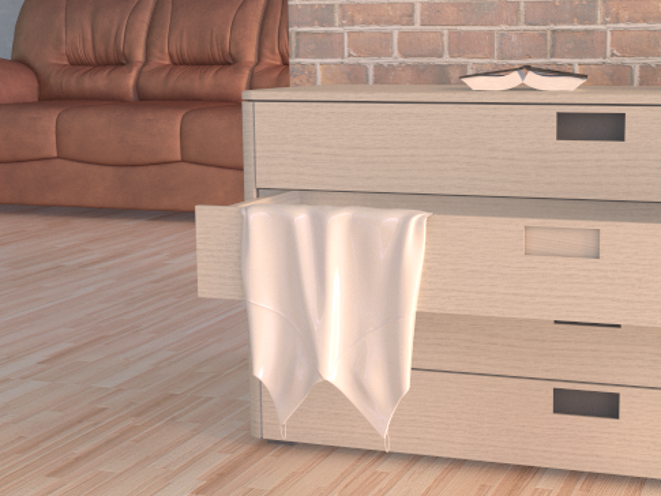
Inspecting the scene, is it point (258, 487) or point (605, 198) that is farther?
point (258, 487)

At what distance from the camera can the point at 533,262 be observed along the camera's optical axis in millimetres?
1651

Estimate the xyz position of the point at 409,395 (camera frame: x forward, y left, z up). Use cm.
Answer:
(198, -13, -24)

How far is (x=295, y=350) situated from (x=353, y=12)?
2.83 ft

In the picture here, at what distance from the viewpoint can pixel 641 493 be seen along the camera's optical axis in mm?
1837

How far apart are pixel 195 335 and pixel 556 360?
49.7 inches

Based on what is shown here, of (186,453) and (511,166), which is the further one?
(186,453)

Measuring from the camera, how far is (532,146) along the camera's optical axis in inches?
72.4

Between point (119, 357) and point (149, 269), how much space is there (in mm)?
1109

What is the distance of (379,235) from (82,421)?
0.85 meters

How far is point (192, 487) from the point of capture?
6.34 feet

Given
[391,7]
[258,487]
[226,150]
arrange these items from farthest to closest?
1. [226,150]
2. [391,7]
3. [258,487]

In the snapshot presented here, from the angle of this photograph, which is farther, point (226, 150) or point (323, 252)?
point (226, 150)

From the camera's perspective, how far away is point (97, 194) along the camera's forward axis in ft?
16.2

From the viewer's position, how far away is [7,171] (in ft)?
16.7

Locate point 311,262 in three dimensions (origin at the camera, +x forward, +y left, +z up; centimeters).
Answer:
(176, 3, -2)

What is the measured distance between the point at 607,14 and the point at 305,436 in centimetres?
95

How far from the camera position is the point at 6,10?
23.1 feet

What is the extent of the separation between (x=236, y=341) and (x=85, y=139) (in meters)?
2.25

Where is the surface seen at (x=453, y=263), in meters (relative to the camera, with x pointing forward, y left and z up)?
(1.70, -0.17, -0.02)

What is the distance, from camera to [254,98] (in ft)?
6.57

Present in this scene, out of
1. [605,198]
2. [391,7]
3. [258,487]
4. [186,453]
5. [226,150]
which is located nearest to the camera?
[605,198]

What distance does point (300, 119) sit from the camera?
1.98 m
